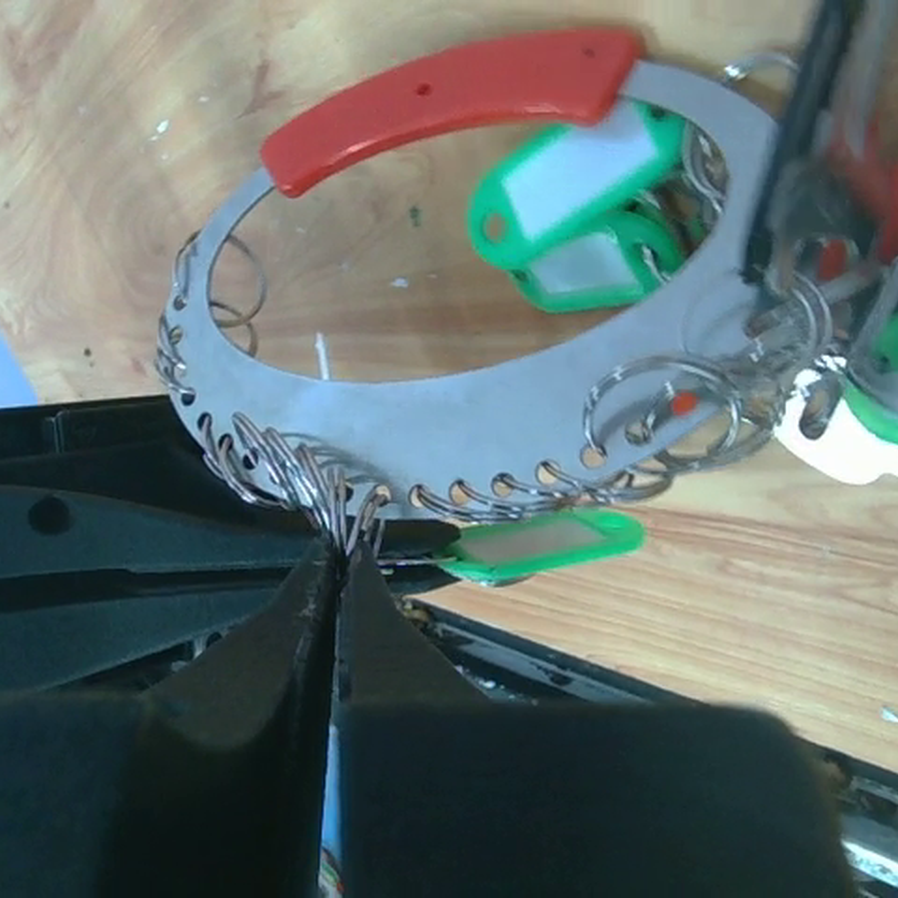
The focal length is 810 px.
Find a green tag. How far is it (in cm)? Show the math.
Location: (582, 169)
Opposite edges: (471, 243), (667, 112)
Apparent span = √((667 − 471)² + (243 − 112)²) = 236 px
Real span ≈ 4.6 cm
Distance = focal length × real span / apparent span = 810 × 4.6 / 236 = 15.8 cm
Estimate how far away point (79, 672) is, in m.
0.165
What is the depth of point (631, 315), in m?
0.131
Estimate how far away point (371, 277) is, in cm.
24.6
